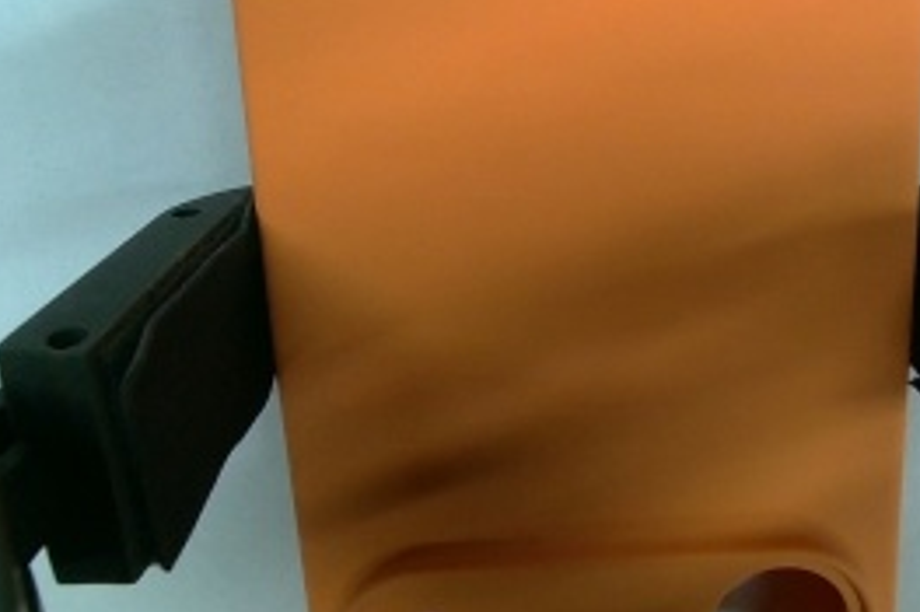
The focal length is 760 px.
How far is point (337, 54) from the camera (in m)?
0.08
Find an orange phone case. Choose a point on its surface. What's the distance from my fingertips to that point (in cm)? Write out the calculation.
Where the fingertips would meet: pixel (609, 241), depth ≈ 11.2 cm
Orange phone case: pixel (582, 8), depth ≈ 7.8 cm
Ahead = object depth − fingertip depth = 7.8 − 11.2 = -3.4 cm
Right of the fingertips ≈ -0.6 cm
Down from the fingertips ≈ -2.4 cm
Distance = √(ahead² + right² + down²) = √((-3.4)² + (-0.6)² + (-2.4)²) = 4.2 cm
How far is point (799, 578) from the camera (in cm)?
9.4
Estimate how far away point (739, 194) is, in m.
0.08
